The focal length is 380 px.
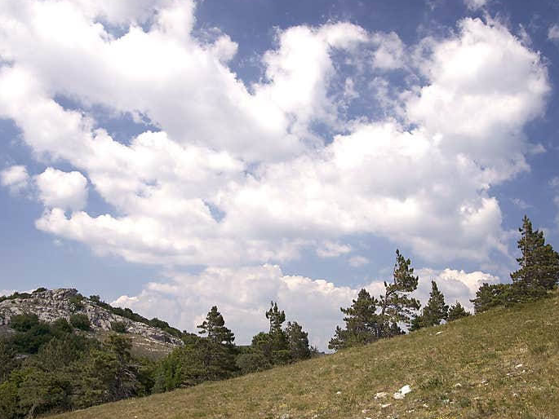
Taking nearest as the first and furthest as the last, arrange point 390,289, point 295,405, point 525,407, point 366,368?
point 525,407
point 295,405
point 366,368
point 390,289

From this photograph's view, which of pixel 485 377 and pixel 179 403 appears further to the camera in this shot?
pixel 179 403

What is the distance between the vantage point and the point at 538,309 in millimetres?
30481

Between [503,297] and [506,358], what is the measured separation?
62.9ft

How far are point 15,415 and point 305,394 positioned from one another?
237ft

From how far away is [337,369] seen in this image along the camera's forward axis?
28.0 m

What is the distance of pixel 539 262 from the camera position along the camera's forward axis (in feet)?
116

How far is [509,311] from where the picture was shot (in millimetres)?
32845

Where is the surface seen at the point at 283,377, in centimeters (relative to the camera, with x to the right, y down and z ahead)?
(31, 1400, 3088)

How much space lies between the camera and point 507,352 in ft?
62.8

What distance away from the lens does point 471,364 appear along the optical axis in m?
18.7

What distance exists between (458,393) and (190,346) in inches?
1888

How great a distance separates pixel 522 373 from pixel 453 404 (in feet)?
12.4

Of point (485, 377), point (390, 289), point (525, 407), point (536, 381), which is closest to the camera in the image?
point (525, 407)

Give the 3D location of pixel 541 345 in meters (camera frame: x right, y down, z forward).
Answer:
(12.54, 6.58, 18.40)

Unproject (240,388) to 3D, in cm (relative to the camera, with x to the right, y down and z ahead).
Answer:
(-323, 1475, 3030)

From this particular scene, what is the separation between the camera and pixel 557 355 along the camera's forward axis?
16084mm

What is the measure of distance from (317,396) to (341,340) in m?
46.9

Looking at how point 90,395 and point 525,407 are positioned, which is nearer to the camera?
point 525,407

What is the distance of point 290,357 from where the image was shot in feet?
216

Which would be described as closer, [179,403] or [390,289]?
[179,403]

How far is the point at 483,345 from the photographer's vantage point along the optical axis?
22477 millimetres

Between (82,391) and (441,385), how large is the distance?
5851 cm
